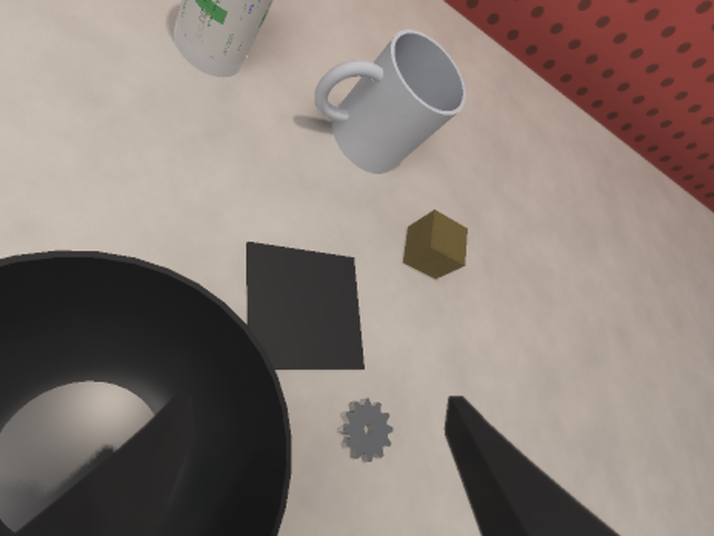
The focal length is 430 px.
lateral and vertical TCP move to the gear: 2.3 cm right, 11.2 cm down
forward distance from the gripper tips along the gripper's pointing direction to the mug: 23.5 cm
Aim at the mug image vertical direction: up
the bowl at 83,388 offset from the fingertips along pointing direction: 8.8 cm
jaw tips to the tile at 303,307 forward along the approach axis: 17.2 cm
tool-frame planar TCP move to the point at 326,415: 0.3 cm right, 10.1 cm down
